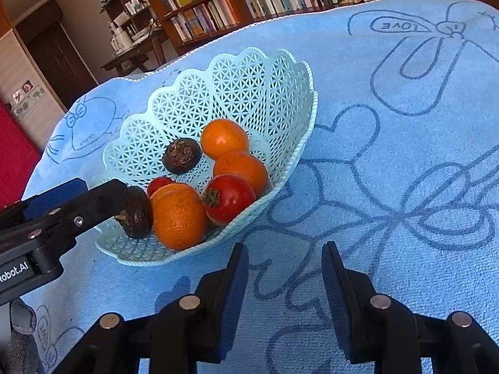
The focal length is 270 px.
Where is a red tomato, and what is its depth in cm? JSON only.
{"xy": [229, 194], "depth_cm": 13.7}
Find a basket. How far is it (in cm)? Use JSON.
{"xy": [268, 94], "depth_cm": 24.4}
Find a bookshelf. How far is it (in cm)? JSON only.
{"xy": [231, 2], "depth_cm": 131.7}
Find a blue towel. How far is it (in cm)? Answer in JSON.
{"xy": [459, 174], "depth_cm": 15.4}
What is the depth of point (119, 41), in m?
1.99
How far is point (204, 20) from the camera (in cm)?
157.4
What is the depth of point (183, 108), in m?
0.28
